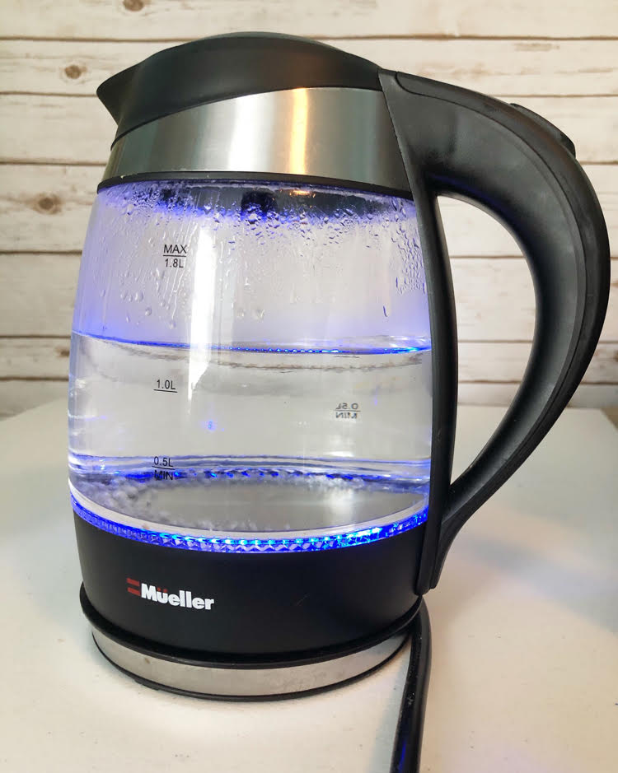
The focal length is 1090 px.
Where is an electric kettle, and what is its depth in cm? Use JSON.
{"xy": [297, 355], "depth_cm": 46.3}
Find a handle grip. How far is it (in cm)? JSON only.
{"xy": [550, 245], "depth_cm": 42.2}
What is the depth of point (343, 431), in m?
0.462
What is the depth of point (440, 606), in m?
0.520
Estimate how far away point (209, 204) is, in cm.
42.7
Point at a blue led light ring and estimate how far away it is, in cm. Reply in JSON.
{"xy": [249, 543], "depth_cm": 42.1}
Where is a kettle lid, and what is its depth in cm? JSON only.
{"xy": [227, 74], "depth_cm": 41.2}
